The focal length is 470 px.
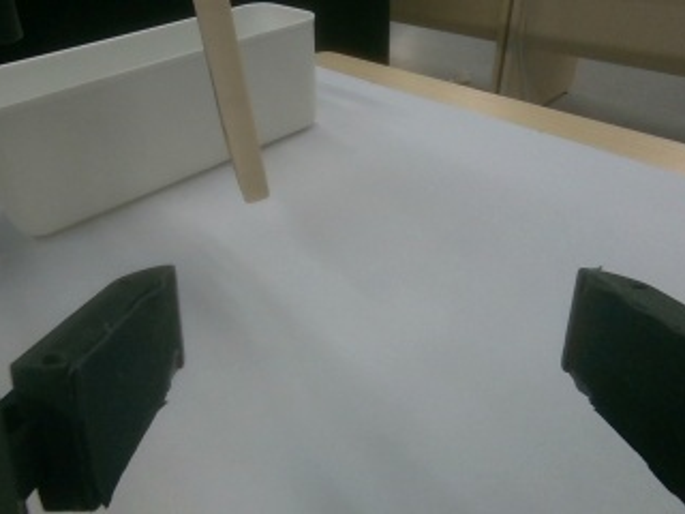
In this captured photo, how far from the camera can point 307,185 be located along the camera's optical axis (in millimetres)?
361

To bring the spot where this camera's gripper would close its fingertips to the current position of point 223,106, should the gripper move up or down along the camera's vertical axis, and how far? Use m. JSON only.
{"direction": "up", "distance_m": 0.063}

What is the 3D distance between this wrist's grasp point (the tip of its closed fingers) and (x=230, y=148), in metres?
0.10

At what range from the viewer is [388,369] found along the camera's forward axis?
22.8 centimetres

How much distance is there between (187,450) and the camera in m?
0.20

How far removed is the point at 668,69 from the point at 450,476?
163.8cm

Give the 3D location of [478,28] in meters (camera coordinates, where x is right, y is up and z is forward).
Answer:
(0.495, 0.832, 1.701)

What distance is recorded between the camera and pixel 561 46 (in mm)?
1557

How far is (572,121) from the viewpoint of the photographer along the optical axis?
18.20 inches

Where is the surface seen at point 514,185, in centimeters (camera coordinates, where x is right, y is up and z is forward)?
(12.6, 5.3, 34.4)

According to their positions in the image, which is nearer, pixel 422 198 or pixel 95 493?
pixel 95 493

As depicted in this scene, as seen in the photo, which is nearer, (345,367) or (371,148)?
(345,367)

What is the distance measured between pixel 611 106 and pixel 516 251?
6.889ft

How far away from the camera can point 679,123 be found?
184.5 centimetres

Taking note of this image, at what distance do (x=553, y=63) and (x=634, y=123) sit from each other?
0.40 m

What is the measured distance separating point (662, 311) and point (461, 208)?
0.838 ft

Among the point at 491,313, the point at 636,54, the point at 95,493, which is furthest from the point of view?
the point at 636,54

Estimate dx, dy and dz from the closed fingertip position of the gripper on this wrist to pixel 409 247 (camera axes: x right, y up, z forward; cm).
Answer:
(3.7, 1.3, 18.5)

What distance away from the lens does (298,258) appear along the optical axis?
11.61 inches

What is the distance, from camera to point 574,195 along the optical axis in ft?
1.08

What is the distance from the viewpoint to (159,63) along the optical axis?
0.31m

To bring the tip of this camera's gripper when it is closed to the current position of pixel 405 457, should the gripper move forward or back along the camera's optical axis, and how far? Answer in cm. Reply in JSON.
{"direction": "forward", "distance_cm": 8.1}

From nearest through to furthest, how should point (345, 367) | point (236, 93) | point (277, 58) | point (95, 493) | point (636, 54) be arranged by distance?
1. point (95, 493)
2. point (236, 93)
3. point (345, 367)
4. point (277, 58)
5. point (636, 54)

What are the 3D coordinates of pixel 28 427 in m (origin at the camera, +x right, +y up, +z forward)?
(-0.041, -0.022, 0.060)

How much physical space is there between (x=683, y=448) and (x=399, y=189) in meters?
0.29

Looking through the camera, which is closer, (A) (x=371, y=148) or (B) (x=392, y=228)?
(B) (x=392, y=228)

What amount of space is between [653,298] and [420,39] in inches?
101.98
